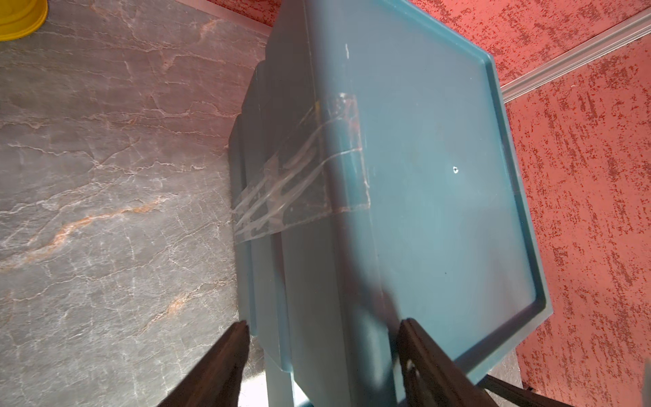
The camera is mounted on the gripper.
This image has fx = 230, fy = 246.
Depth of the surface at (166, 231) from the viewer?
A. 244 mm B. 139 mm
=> A. 244 mm
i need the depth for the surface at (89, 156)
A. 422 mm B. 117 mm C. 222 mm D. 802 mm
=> C. 222 mm
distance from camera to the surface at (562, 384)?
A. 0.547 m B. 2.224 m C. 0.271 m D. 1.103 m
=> A. 0.547 m
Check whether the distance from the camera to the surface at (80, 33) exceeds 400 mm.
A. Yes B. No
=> B. No
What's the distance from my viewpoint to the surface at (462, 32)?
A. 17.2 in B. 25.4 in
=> A. 17.2 in
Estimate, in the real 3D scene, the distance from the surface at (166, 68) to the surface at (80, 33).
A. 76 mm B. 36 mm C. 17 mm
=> A. 76 mm
